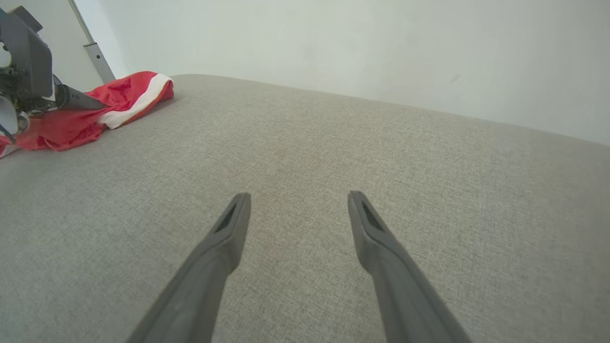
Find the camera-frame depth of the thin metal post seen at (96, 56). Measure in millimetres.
Roughly 924mm.
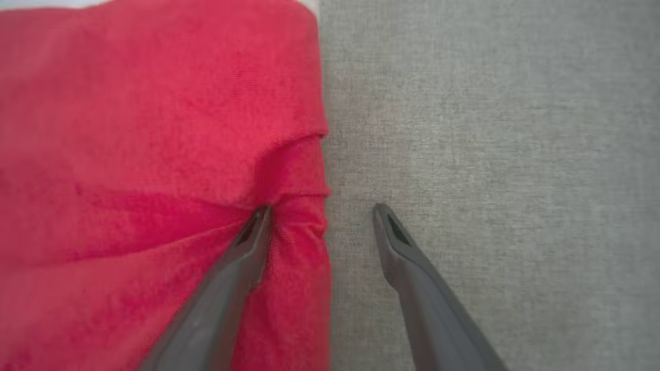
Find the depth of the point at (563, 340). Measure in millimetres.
Roughly 87mm.
